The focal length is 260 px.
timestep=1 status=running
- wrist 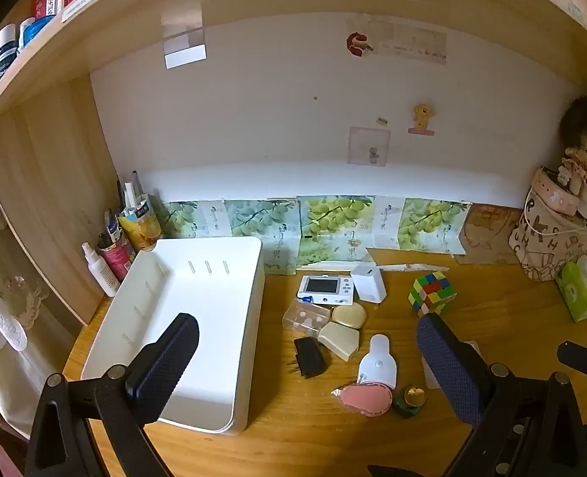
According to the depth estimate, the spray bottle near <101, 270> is 44.6 centimeters from the camera.
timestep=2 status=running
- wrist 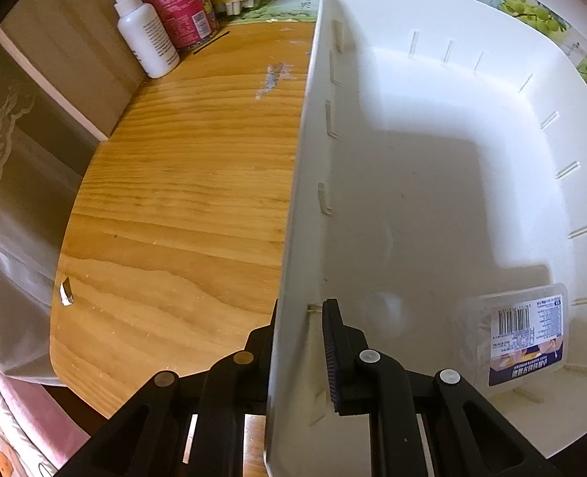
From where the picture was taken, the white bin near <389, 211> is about 15.8 centimeters away.
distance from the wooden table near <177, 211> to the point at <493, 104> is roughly 31.1 centimeters
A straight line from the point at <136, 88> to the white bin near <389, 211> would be 32.9 centimeters long.
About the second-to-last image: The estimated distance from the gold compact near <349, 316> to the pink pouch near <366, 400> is 14.4 centimeters.
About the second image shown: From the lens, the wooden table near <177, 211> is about 19.7 centimeters away.
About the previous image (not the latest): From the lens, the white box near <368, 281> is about 41.0 centimeters away.
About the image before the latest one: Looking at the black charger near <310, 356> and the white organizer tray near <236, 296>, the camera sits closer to the black charger.
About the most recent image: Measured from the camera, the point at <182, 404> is 6.2 centimeters away.
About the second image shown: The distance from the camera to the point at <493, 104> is 17.6 centimeters.
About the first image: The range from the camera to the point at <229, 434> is 26.7 centimeters.
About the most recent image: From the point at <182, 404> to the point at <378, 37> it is 30.0 centimeters.
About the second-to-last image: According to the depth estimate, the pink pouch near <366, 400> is 29.8 centimeters from the camera.
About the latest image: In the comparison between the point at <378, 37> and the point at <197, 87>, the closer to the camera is the point at <378, 37>.
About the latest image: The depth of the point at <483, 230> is 14.7 centimeters.
